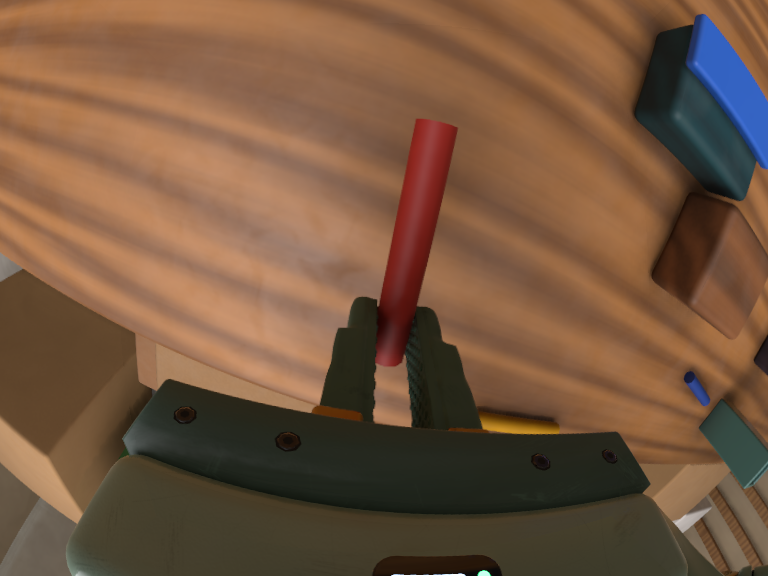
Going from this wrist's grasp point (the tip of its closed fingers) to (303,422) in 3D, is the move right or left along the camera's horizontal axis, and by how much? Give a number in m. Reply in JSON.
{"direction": "left", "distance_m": 0.019}

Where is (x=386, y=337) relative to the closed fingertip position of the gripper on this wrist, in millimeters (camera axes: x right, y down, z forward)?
(-2, 5, -14)

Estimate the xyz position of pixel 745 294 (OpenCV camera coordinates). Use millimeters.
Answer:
(315, 6, 171)

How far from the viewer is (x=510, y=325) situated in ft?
0.809

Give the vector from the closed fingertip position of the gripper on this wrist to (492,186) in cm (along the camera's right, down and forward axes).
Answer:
(6.7, -8.1, 5.3)

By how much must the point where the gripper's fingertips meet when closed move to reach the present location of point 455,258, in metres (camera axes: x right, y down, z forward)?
(0.045, -0.035, 0.073)

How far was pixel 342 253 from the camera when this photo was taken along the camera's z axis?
223mm

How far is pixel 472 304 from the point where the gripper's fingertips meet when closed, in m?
0.106

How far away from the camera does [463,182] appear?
0.204 m

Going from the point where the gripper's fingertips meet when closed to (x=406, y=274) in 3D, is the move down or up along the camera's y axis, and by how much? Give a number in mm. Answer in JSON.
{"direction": "up", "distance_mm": 20}

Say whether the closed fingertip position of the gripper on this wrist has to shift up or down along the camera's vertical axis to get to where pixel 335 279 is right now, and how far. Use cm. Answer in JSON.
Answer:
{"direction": "up", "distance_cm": 2.1}

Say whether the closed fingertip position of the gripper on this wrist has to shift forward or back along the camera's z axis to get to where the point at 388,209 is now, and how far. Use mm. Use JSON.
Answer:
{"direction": "forward", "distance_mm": 59}

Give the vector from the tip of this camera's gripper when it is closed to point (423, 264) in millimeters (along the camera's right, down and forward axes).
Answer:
(12, -24, -25)

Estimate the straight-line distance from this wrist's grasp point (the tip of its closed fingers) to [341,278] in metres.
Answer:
0.088

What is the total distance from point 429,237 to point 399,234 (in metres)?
0.011

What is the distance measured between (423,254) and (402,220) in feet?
0.049

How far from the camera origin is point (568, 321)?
246 mm

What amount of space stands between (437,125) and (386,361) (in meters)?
0.096

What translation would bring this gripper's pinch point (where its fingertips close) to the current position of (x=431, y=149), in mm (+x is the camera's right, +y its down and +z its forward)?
(13, -62, -44)

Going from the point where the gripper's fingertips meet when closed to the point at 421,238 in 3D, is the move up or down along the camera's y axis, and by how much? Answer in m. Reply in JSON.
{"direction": "up", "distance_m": 0.033}
